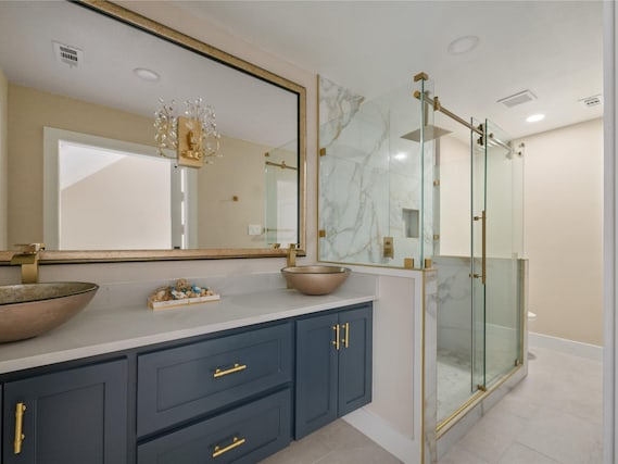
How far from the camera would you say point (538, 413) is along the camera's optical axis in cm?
196

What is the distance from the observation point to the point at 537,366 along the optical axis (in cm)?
273

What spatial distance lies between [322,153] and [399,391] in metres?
1.65

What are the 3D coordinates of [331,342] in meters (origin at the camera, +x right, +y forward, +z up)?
(0.12, 1.51, -0.58)

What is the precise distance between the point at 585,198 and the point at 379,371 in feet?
9.90

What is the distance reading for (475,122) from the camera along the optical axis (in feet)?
7.10

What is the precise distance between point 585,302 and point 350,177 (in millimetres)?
2910

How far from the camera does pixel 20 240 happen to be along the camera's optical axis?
121 centimetres

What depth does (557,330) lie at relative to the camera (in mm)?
3124

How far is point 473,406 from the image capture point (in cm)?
184

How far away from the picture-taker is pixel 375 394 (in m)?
1.71

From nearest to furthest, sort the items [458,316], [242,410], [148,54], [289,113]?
[242,410]
[148,54]
[289,113]
[458,316]

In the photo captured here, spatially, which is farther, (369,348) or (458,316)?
(458,316)

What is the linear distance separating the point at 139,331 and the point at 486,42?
2.47 meters

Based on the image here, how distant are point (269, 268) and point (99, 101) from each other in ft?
4.18

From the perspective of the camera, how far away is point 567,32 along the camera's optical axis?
1712 millimetres

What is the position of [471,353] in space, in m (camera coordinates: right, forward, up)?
(1.30, 2.26, -0.97)

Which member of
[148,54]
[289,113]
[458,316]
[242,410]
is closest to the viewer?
[242,410]

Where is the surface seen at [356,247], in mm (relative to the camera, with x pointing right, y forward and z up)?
(343, 2042, -109)

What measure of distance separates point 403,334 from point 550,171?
303 centimetres

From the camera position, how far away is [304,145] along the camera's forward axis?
208 cm

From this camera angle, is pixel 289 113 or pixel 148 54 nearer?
pixel 148 54

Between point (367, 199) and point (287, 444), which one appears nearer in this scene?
point (287, 444)
